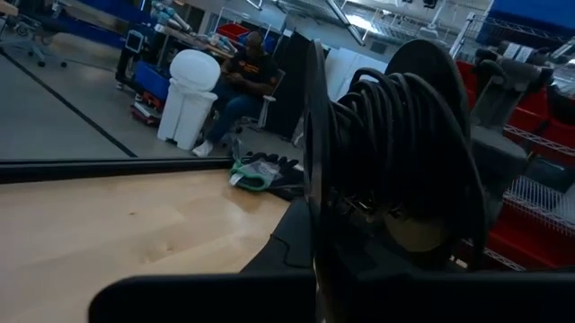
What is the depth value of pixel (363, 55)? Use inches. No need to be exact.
It's roughly 179 in from the lens.
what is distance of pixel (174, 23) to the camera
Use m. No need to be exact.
Depth: 3.51 m.
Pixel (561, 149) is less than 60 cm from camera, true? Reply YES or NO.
NO
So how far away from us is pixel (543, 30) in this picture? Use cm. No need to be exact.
Estimated at 142 cm.
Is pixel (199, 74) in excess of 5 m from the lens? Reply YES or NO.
NO
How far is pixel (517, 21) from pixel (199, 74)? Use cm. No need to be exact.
About 227 cm apart.
